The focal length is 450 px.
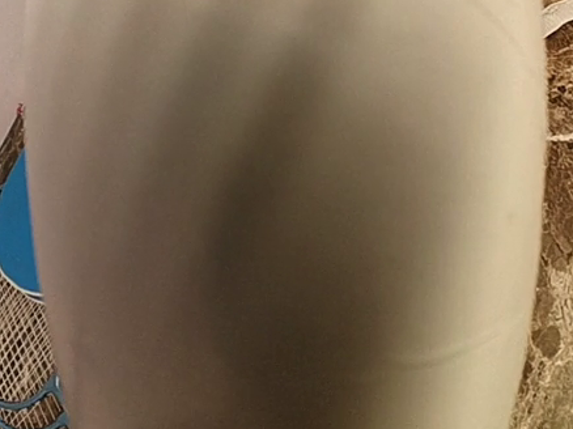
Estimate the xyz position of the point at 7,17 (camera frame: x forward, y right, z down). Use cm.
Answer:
(44.6, -35.0, -23.9)

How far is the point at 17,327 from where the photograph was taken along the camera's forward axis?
350mm

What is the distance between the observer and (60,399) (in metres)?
0.298

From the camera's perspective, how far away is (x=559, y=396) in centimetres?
19.0

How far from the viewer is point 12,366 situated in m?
0.338

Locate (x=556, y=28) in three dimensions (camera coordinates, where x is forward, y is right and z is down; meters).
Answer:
(0.242, 0.180, -0.120)

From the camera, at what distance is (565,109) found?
0.234 meters

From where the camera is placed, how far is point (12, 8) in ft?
1.471

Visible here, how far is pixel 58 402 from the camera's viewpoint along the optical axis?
0.992ft

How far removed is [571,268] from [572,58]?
0.458 feet

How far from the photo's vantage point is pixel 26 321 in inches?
13.75

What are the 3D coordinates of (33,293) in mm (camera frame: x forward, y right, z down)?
(303, -192, 63)

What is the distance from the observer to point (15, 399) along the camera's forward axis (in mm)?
321

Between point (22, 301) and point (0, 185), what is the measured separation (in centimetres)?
16.1
